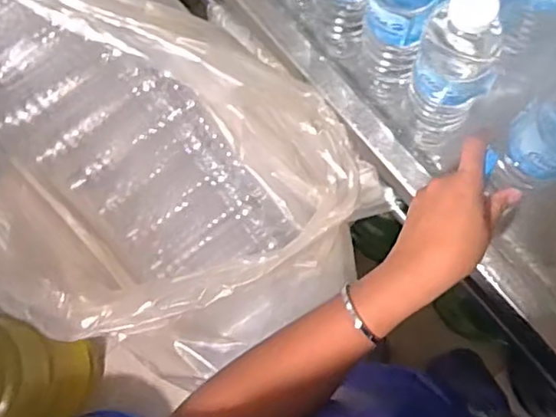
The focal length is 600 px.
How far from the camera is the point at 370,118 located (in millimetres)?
577

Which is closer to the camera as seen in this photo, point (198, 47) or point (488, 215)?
point (488, 215)

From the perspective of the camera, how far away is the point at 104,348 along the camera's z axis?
145.8cm

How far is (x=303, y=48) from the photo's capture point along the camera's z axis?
61.0cm

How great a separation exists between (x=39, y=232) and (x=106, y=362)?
0.859m

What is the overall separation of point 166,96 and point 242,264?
13.73 inches

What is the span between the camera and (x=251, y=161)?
0.724 meters

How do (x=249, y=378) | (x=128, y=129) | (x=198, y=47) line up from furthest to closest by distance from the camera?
1. (x=128, y=129)
2. (x=198, y=47)
3. (x=249, y=378)

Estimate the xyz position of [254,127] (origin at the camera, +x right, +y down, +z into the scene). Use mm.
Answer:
(-21, -89, 681)

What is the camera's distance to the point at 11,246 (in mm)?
640

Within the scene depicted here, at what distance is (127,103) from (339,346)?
578 millimetres

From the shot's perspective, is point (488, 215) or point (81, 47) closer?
point (488, 215)

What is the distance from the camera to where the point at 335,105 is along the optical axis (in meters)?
0.588

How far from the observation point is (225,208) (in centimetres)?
92.2

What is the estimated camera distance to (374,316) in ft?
1.443

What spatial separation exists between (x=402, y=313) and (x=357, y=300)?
35 millimetres

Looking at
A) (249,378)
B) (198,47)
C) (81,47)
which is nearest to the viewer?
(249,378)

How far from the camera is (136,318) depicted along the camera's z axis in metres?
0.644

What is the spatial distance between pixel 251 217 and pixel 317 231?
27.7cm

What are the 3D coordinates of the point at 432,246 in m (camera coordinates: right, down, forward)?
(0.118, 0.029, 0.443)

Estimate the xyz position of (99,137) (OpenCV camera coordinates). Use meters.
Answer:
(-0.244, -0.098, 0.884)

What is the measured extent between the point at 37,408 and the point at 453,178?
3.533ft
